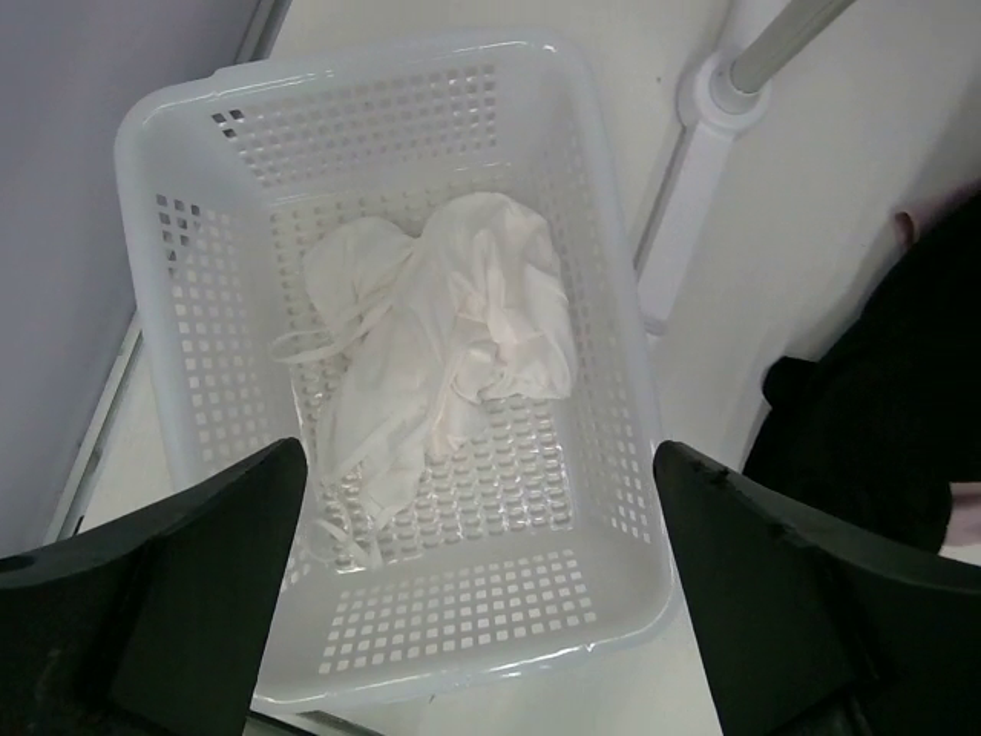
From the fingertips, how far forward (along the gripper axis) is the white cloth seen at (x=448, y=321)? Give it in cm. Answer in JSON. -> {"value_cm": 18.9}
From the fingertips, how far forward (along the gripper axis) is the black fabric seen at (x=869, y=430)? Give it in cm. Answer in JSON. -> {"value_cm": 14.3}
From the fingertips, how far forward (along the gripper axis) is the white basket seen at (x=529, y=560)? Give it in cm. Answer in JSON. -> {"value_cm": 8.5}
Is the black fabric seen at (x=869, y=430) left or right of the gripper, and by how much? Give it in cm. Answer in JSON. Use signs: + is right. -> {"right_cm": 24.8}
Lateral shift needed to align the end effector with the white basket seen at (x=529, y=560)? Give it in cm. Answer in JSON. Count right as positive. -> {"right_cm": 2.6}
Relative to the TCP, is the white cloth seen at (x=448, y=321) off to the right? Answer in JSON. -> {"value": false}
